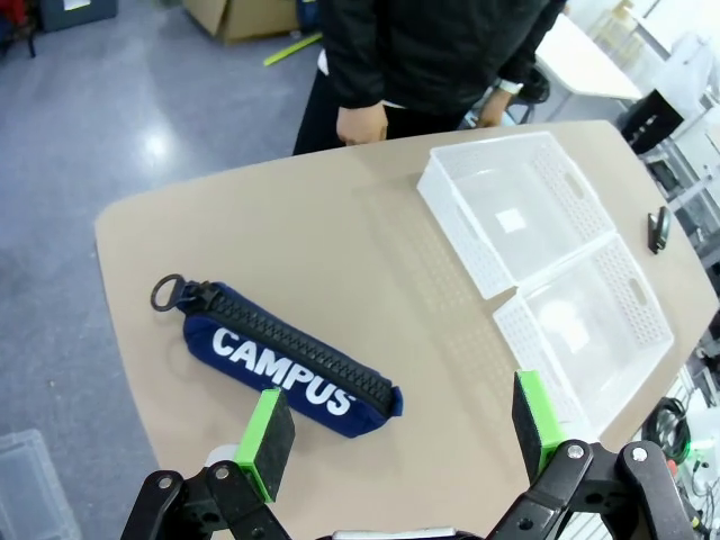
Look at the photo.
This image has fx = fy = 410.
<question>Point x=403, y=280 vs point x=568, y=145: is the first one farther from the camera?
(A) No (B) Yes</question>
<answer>(A) No</answer>
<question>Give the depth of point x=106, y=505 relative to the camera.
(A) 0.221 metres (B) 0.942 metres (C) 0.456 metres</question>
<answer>(B) 0.942 metres</answer>
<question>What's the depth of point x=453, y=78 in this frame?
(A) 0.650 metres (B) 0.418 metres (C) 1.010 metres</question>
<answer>(A) 0.650 metres</answer>
